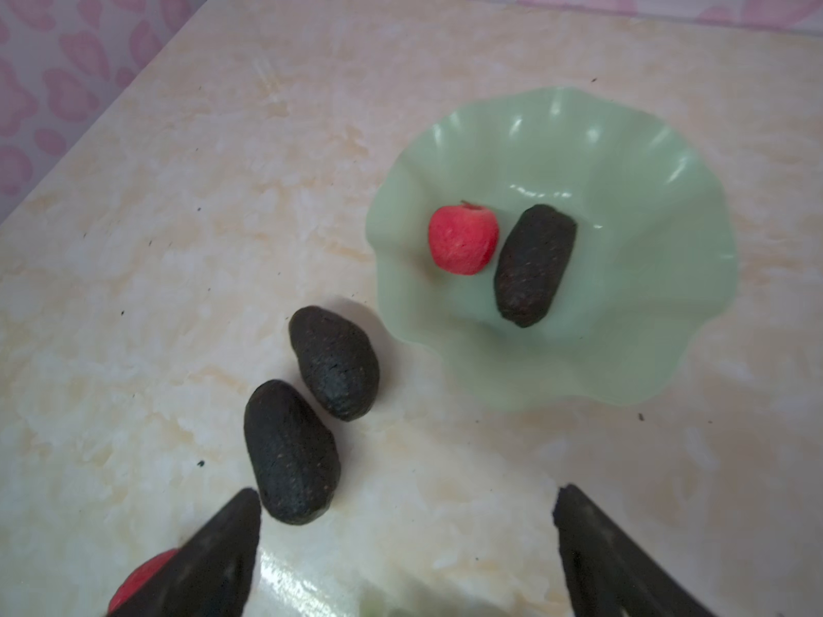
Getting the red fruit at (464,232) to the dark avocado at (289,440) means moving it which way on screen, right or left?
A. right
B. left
B.
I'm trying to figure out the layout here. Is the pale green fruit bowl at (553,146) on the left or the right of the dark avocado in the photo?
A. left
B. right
B.
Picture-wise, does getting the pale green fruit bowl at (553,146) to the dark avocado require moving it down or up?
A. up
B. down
B.
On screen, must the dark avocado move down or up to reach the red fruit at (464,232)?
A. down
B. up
B.
